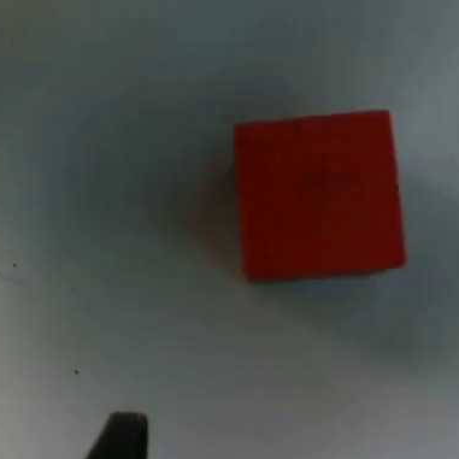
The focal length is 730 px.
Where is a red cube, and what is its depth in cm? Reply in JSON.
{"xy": [319, 212], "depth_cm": 23.1}
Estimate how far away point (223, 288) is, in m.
0.28
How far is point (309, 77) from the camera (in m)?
0.29
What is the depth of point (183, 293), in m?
0.28
